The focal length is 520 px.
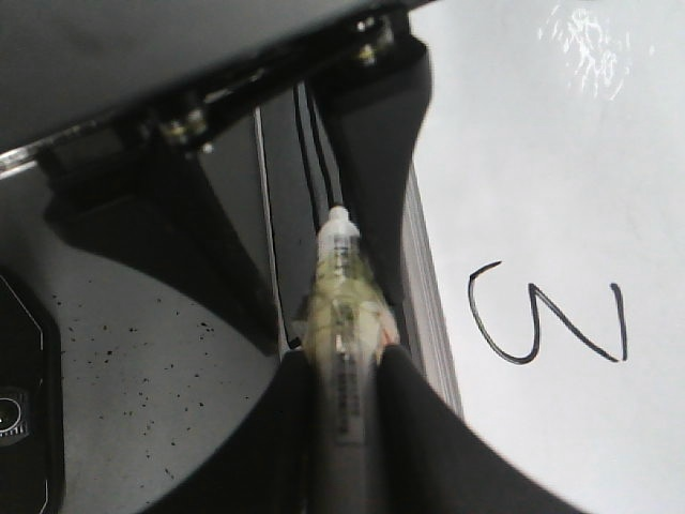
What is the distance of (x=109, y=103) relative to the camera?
0.06 meters

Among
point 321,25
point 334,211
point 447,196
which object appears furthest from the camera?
point 447,196

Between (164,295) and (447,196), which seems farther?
(164,295)

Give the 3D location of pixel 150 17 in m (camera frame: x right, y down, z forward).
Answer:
(-0.020, -0.023, 0.054)

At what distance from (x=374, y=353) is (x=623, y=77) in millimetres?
252

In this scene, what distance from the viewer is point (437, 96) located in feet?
1.13

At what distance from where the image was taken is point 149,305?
1048 millimetres

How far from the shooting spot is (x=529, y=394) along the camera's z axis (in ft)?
0.94

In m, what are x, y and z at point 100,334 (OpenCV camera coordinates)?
(-0.466, 0.168, 0.997)

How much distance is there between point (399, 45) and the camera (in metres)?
0.10

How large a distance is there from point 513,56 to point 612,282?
0.482ft

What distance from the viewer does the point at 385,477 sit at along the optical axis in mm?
88

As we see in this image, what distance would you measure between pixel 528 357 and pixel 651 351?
0.193ft

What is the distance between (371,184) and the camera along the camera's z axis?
11.7 centimetres

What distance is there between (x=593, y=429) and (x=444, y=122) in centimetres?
19.7

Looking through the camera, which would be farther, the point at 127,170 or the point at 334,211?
the point at 334,211

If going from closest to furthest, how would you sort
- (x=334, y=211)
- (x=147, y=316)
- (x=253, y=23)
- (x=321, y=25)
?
(x=253, y=23) → (x=321, y=25) → (x=334, y=211) → (x=147, y=316)

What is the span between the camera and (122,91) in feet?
0.20

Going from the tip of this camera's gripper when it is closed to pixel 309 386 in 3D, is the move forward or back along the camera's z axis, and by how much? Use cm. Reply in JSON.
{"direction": "back", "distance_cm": 1.9}

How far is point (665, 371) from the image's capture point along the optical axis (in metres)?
0.25

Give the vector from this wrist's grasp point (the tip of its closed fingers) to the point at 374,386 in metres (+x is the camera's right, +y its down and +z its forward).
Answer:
(0.005, -0.004, -0.013)

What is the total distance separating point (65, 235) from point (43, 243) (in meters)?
1.05

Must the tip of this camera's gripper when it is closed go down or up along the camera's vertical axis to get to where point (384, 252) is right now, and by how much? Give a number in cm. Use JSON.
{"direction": "up", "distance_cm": 3.0}

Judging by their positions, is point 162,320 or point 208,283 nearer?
point 208,283

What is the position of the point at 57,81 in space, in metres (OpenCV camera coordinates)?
(-0.032, -0.018, 0.059)

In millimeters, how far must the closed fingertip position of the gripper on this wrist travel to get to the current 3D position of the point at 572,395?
201

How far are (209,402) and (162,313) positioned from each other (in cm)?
20.0
